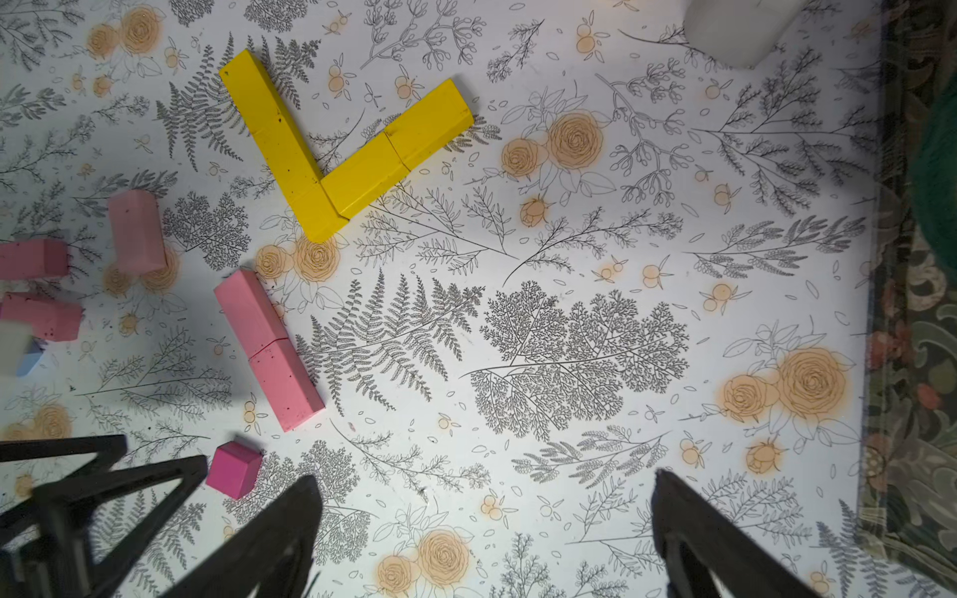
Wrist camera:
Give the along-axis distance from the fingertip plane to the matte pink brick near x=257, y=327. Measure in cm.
16.3 cm
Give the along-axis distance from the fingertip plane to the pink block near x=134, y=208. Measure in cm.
21.6 cm
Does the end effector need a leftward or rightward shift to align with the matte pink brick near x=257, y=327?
left
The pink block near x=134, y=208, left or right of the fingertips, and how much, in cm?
left by 29.2 cm
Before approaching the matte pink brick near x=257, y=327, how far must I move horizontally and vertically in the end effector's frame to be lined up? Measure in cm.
left by 17.9 cm, down by 4.7 cm
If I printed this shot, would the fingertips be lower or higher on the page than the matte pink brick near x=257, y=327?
lower
